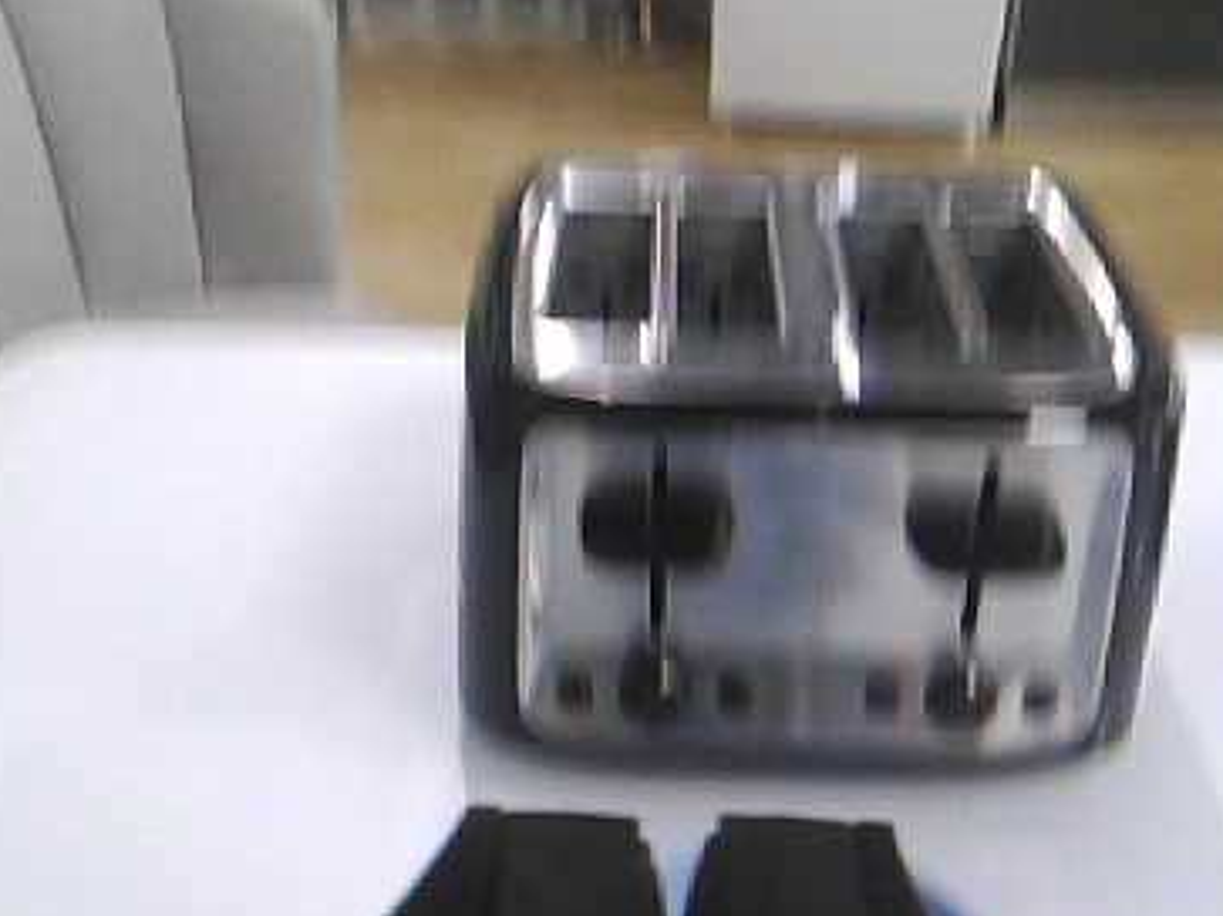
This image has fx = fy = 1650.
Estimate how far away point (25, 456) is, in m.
0.854
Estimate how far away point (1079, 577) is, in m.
0.593
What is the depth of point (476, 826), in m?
0.111
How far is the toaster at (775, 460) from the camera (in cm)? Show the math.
Physical span ≈ 24.4 cm
Edges: (466, 451), (1170, 472)
Span in pixels = √((1170 - 466)² + (472 - 451)²) = 704 px
Depth = focal length · physical span / span in pixels = 1650 · 24.4 / 704 = 57.2 cm
